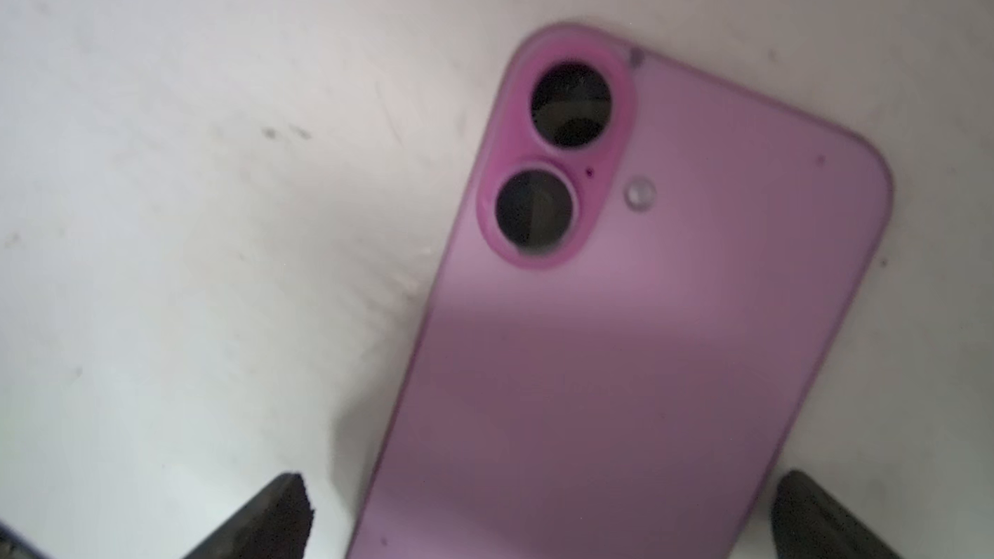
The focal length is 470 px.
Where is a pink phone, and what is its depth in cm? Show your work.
Location: (671, 222)
Edge pixels: (421, 330), (778, 451)
Apparent size = √((778 − 421)² + (451 − 330)²) = 377 px
True size ≈ 7.4 cm
Distance = focal length × true size / apparent size = 470 × 7.4 / 377 = 9.2 cm
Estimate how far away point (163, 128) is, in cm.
9.5
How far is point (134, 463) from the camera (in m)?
0.108
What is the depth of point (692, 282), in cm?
8.8
